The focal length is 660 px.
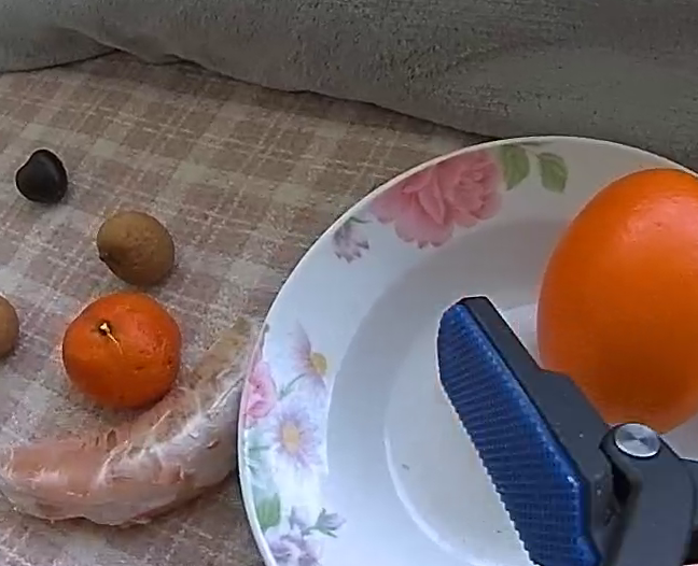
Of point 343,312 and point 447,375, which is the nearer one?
point 447,375

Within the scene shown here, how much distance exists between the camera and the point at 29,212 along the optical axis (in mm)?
276

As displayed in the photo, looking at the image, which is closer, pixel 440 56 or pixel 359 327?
pixel 359 327

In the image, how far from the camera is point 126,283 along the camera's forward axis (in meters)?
0.255

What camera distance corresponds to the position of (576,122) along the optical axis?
0.790 ft

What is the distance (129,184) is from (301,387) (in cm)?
13.7

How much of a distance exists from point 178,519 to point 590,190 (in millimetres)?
174

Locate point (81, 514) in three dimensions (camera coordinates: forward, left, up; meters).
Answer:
(0.196, 0.081, -0.080)

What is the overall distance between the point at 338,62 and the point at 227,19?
51 mm

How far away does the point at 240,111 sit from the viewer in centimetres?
29.3

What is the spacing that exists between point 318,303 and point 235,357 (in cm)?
3.3

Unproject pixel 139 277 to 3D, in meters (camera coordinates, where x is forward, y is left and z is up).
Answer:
(0.241, 0.078, 0.001)

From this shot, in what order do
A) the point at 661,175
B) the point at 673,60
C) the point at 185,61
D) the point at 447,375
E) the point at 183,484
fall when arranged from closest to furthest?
the point at 447,375 → the point at 661,175 → the point at 183,484 → the point at 673,60 → the point at 185,61

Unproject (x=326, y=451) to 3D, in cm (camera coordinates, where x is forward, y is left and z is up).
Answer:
(19.3, 0.5, -5.0)

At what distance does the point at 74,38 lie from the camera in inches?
12.04

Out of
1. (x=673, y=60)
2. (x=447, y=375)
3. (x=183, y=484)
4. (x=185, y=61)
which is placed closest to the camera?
(x=447, y=375)

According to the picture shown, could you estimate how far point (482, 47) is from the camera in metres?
0.240

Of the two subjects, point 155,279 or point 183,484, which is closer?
point 183,484

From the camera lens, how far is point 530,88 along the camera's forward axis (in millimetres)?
243

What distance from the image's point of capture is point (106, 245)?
0.235 m

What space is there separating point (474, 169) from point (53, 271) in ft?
0.568

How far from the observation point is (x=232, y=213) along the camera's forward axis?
0.265 meters

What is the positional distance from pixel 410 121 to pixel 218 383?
0.461ft
